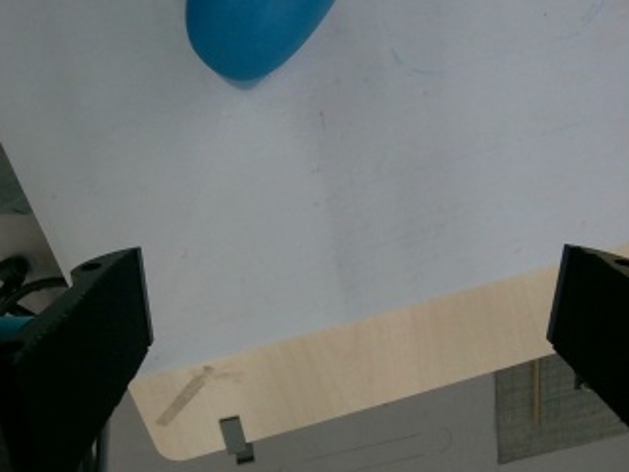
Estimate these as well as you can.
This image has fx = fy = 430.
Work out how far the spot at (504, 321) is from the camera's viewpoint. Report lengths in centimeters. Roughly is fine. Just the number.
42
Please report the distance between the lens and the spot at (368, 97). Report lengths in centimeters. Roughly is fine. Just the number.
34
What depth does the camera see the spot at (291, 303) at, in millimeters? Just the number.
383
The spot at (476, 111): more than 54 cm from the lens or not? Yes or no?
no
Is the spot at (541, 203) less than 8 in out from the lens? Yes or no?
no
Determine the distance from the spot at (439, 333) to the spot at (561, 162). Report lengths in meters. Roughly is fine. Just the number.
0.19
